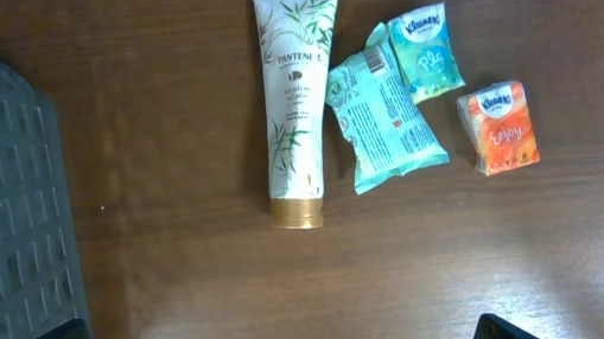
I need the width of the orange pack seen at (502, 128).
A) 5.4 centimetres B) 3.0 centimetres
A
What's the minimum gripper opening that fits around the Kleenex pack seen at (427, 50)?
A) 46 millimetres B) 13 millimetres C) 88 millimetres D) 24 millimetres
A
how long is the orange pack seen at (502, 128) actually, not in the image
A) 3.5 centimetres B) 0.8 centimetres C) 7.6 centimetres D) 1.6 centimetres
C
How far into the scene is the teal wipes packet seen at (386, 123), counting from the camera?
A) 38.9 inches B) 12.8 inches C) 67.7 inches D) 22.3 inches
B
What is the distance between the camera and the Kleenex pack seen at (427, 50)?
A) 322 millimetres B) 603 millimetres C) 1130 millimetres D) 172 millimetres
A
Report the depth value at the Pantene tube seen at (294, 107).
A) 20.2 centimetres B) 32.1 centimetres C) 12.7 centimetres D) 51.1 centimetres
B
